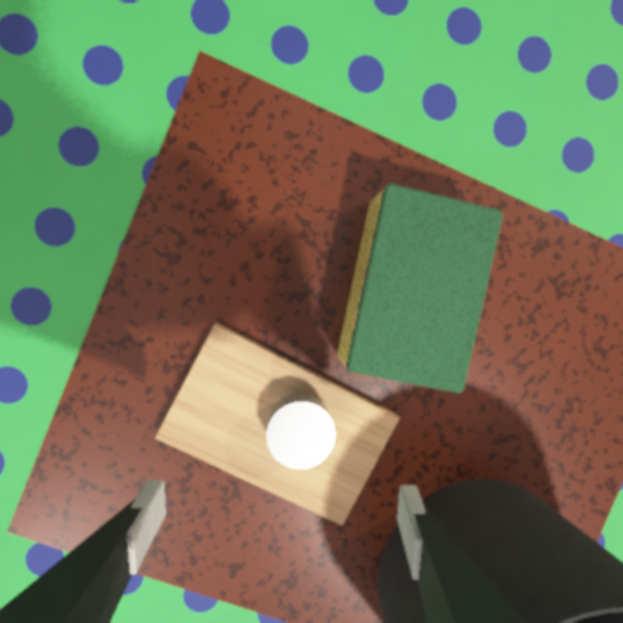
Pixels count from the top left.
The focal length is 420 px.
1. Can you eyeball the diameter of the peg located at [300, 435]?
Approximately 1.3 inches.
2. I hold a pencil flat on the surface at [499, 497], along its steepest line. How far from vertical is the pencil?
Approximately 2 deg.
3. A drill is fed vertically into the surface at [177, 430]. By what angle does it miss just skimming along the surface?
Approximately 90 deg.
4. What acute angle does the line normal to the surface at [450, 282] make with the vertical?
Approximately 0 deg.
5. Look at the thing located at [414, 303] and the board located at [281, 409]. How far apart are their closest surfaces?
Approximately 0.5 inches.
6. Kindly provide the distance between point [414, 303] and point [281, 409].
Approximately 3.2 inches.
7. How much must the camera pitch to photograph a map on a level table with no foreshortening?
Approximately 5 deg.
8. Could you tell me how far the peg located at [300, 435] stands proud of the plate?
Approximately 0.7 inches.
